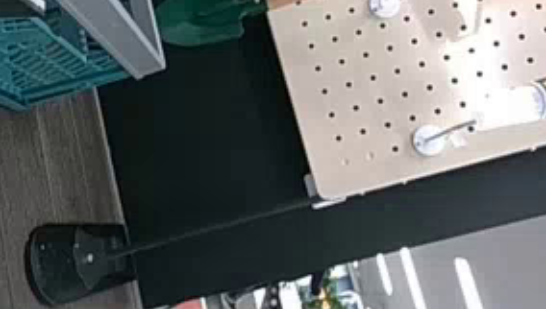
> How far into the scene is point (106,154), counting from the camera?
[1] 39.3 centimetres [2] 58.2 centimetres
[2] 58.2 centimetres
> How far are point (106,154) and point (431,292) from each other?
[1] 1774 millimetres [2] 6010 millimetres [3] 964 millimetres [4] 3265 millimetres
[1] 1774 millimetres
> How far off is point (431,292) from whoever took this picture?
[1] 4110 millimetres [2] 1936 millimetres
[2] 1936 millimetres
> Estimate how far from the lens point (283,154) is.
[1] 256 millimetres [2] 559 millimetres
[2] 559 millimetres
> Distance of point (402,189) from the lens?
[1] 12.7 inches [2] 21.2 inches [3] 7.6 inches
[2] 21.2 inches
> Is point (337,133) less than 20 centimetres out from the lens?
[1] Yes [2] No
[2] No
